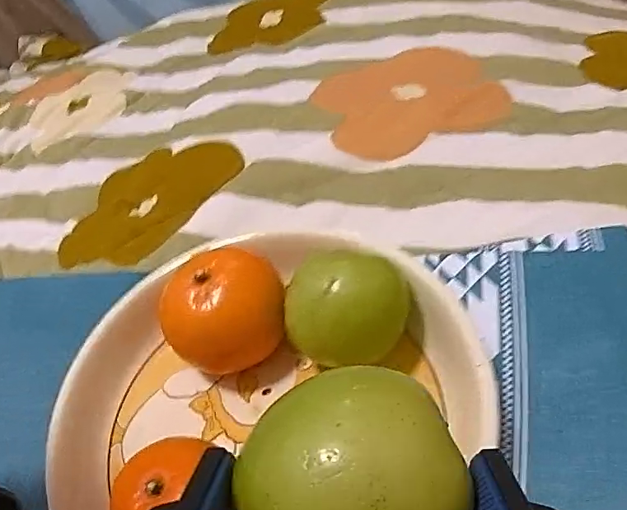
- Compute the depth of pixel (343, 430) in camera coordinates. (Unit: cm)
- Estimated at 9.4 centimeters.
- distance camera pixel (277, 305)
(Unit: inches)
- 8.7 inches.
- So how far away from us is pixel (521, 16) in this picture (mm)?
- That's 796 millimeters.
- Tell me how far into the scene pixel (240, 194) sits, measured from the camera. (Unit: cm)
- Around 63.9 centimeters.
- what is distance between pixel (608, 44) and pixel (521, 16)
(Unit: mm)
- Looks like 170 millimeters.
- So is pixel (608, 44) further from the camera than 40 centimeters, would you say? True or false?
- true
